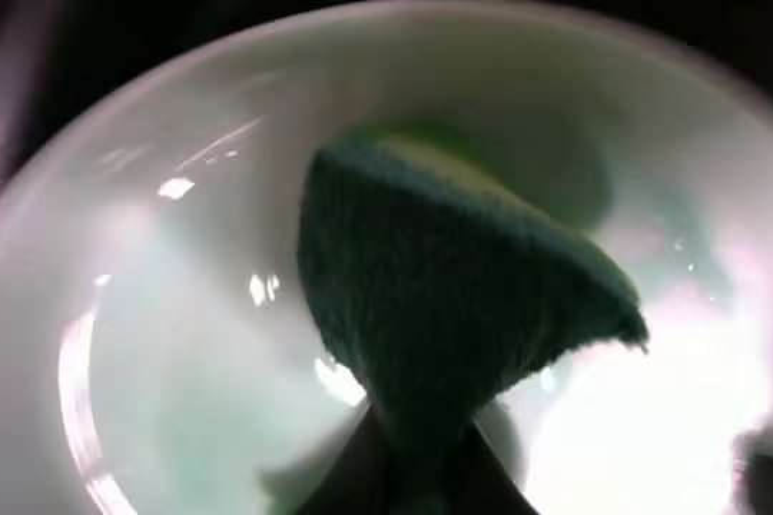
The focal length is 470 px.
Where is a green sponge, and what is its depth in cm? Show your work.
Location: (458, 288)
Edge pixels: (320, 150), (509, 385)
Apparent size = √((509 − 320)² + (385 − 150)²) = 302 px
True size ≈ 5.8 cm
Depth = focal length × true size / apparent size = 470 × 5.8 / 302 = 9.0 cm
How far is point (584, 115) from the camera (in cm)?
9.1
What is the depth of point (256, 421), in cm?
11.0
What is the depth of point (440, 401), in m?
0.08
